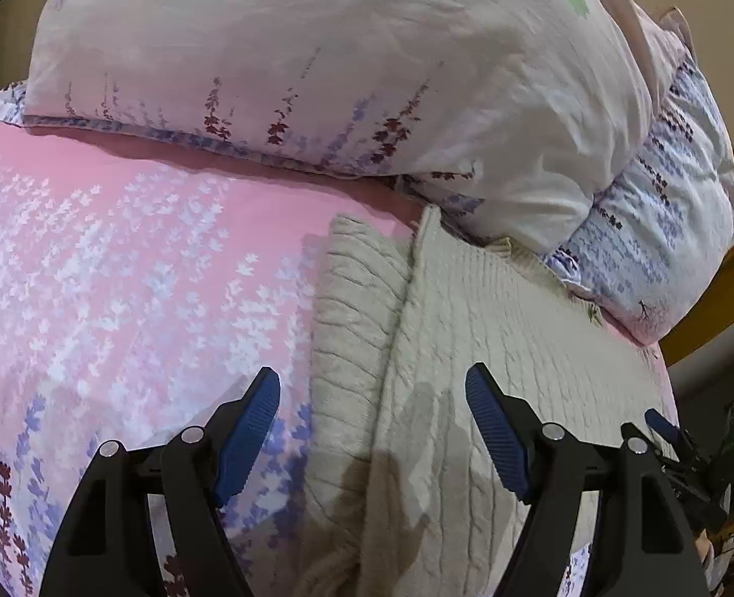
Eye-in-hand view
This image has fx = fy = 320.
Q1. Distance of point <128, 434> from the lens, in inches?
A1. 3.3

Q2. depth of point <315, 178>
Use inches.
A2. 7.7

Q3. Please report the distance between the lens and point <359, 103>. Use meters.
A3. 0.142

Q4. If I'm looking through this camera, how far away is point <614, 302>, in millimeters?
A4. 306

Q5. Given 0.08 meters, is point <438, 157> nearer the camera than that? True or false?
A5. false

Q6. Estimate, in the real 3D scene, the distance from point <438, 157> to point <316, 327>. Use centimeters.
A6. 12.1

